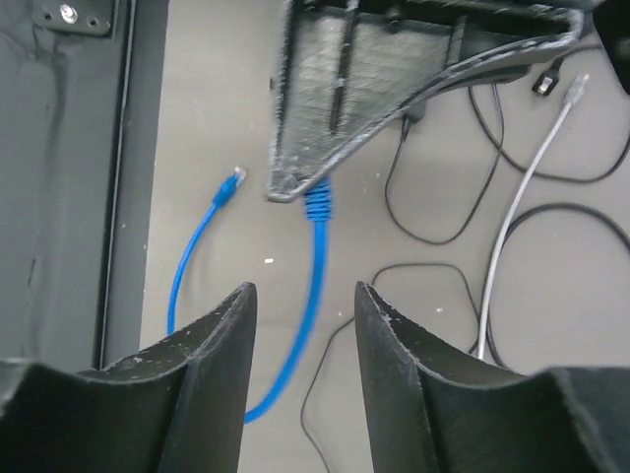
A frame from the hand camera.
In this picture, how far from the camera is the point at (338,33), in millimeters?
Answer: It's 137 millimeters away.
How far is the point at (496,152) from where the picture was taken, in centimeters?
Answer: 42.2 centimeters or so.
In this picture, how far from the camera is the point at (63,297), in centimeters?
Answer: It's roughly 36.0 centimeters from the lens.
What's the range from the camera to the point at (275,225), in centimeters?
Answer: It's roughly 39.0 centimeters from the lens.
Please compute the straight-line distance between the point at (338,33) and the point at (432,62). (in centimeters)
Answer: It comes to 3.5 centimeters.
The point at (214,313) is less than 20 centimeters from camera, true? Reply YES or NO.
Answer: YES
